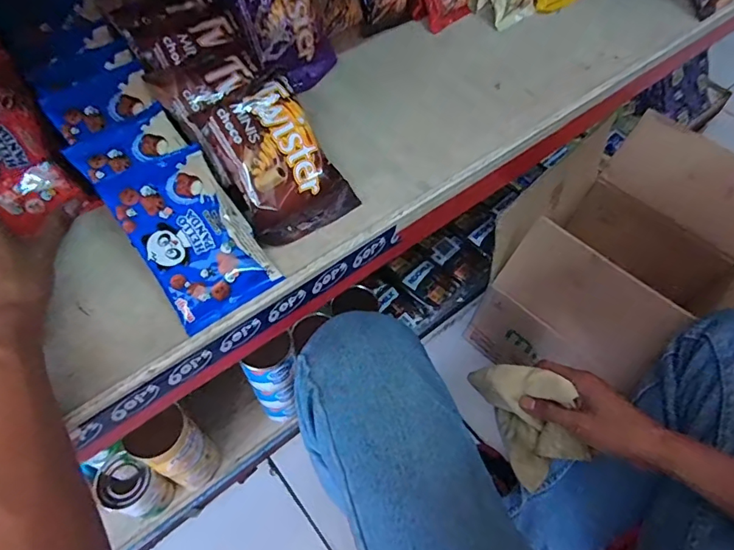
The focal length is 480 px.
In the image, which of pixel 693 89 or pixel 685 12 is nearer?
pixel 685 12

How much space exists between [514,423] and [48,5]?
25.08 inches

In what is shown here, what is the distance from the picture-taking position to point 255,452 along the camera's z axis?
30.03 inches

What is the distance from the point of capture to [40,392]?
1.032ft

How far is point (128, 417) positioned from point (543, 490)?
0.506 metres

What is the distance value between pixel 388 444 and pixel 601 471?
1.259ft

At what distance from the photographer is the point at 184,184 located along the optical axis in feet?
1.336

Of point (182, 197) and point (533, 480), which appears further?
point (533, 480)

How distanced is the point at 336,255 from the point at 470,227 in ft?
1.747

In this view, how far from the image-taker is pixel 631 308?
641mm

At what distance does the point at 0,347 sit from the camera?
31.3 cm

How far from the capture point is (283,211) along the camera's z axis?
0.440 metres

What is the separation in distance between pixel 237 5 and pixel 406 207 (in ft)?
0.873

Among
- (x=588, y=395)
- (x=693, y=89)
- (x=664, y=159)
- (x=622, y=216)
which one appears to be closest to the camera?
(x=588, y=395)

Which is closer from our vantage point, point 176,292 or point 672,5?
point 176,292

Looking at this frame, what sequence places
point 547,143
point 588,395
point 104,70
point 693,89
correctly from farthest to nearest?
point 693,89 → point 547,143 → point 588,395 → point 104,70

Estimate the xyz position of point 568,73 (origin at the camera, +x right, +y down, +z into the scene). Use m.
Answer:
(0.250, -0.250, 0.592)

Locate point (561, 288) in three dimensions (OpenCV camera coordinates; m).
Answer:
(0.280, 0.019, 0.689)

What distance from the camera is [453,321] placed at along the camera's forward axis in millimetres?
950

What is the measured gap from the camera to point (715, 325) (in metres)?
0.521

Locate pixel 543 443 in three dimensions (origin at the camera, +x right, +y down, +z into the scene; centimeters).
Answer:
(19.2, 18.3, 52.0)

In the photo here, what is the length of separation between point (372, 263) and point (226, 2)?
300 mm

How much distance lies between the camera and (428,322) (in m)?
0.815
